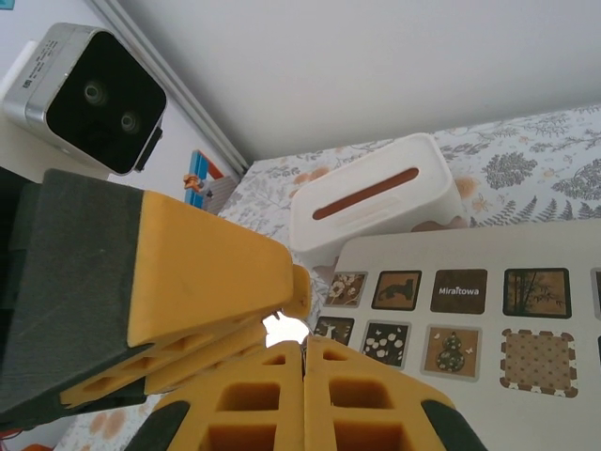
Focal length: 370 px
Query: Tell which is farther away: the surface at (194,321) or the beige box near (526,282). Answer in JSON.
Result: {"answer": "beige box near (526,282)"}
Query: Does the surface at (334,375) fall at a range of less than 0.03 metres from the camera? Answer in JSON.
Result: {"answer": false}
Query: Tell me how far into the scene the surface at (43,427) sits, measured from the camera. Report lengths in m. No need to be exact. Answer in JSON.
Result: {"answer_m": 0.60}
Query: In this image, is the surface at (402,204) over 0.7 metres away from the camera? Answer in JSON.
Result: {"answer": false}
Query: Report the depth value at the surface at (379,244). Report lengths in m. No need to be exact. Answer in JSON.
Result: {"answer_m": 0.36}
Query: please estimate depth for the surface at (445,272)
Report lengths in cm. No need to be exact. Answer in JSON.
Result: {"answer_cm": 30}
